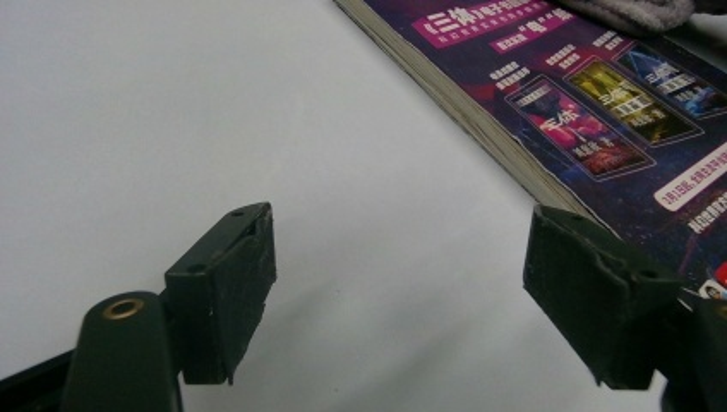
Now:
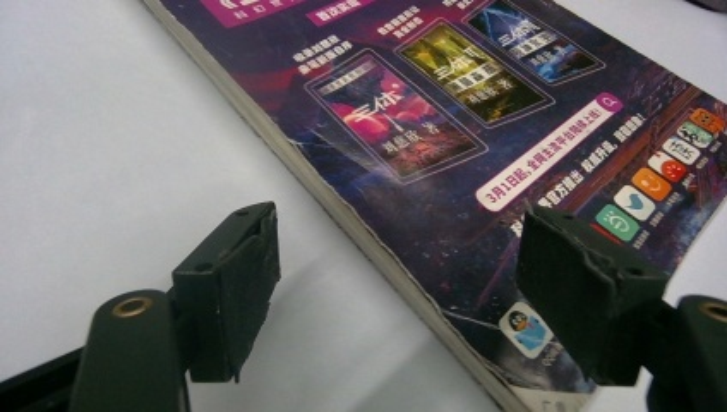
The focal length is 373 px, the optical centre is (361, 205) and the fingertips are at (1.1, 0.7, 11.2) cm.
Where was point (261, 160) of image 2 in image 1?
[471, 151]
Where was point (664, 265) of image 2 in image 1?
out of view
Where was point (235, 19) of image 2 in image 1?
[440, 42]
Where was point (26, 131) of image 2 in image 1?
[300, 111]
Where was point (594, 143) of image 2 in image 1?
out of view
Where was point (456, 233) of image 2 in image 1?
[647, 223]
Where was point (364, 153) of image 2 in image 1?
[561, 154]
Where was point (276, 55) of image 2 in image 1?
[477, 73]
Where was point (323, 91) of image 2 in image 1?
[519, 104]
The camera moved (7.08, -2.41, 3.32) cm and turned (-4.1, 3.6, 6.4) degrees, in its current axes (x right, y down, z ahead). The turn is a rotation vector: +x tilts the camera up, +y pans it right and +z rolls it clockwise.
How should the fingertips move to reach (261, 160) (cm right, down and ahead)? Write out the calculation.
Match in image 1: (471, 151)
Lens distortion: small
Without the rotation = (471, 151) rotated by (4.1, -3.6, -6.4) degrees = (439, 114)
Parallax in x = 439 - 261 = 178 px
Pixels from centre = 439 - 361 = 78 px
Depth = (focal length * move right - pixels from centre * move ahead) / parallax = (373 * 7.08 - 78 * 3.32) / 178 = (2640.84 - 258.96) / 178 = 2381.88 / 178 = 13.4 cm
Right of the camera = (x - centre x) * depth / focal length = (261 - 361) * 13.4 / 373 = -3.6 cm
Down from the camera = (y - centre y) * depth / focal length = (160 - 205) * 13.4 / 373 = -1.6 cm
From the fingertips = (right, down, depth) - fingertips = (-3.6, -1.6, 13.4) - (1.1, 0.7, 11.2) = (-4.7, -2.3, 2.2) cm
Would closing now pinch that exact spot? no
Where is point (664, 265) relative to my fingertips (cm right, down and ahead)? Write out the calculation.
Match in image 1: out of view, so can't triangulate
Depth: about 11.7 cm
Right of the camera = (x - centre x) * depth / focal length = (664 - 361) * 11.7 / 373 = 9.5 cm
Down from the camera = (y - centre y) * depth / focal length = (265 - 205) * 11.7 / 373 = 1.9 cm
From the fingertips = (right, down, depth) - fingertips = (9.5, 1.9, 11.7) - (1.1, 0.7, 11.2) = (8.4, 1.2, 0.5) cm
Would closing now pinch that exact spot? no
